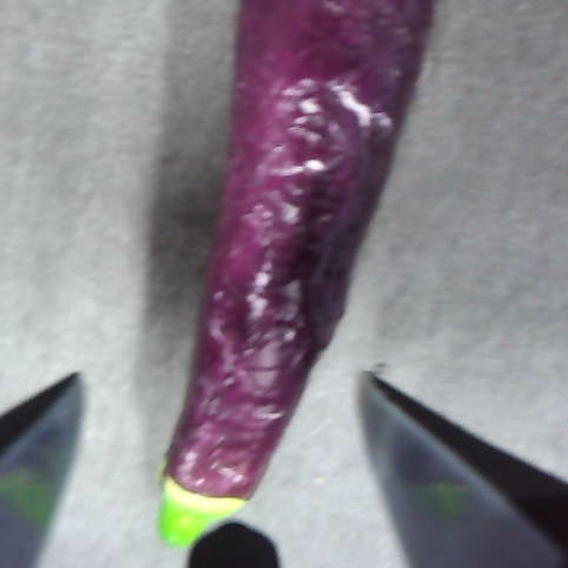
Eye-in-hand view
[request] What left/right and up/down correction puts the eggplant dead ahead of the jaws (cm)? A rough figure will do.
[reply] 2 centimetres to the right and 7 centimetres up
